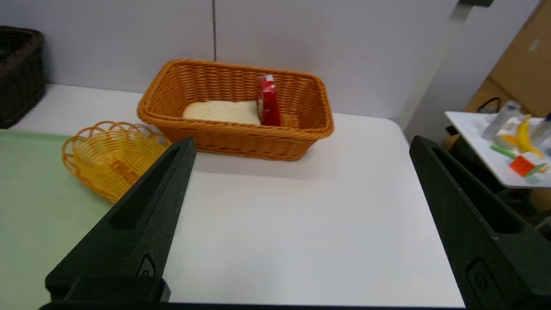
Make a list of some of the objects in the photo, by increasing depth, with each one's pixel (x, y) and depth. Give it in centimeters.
1. green placemat: [45, 210], 35.6 cm
2. yellow wicker basket: [108, 157], 41.1 cm
3. dark brown wicker basket: [22, 81], 45.5 cm
4. red package: [268, 113], 47.4 cm
5. white bread slice: [243, 112], 50.8 cm
6. brown wicker basket: [306, 115], 53.4 cm
7. orange box: [523, 166], 89.3 cm
8. clear plastic bottle: [511, 108], 96.3 cm
9. yellow banana: [524, 145], 98.7 cm

